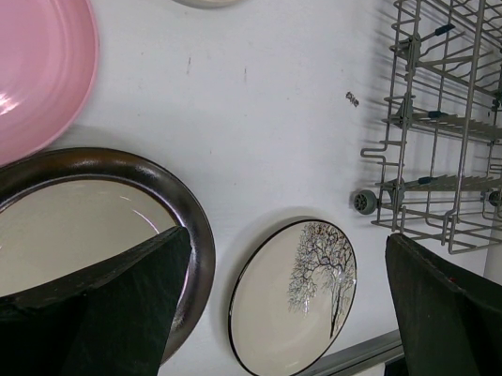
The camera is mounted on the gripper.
how far left-right is the pink plate at pixel (49, 33) relative to the hand
Round it. Write numbers in words.
=> Nineteen centimetres left.
quick check: the branch drawing left or right of the tool tip
=> Right.
Robot, how far are your fingertips from the grey branch-drawn plate at pixel (295, 288)? Round it. Write numbers in words.
=> Thirty-six centimetres.
Robot self-check: advance 8 centimetres in gripper direction; still short of the pink plate at pixel (49, 33)?
=> Yep.
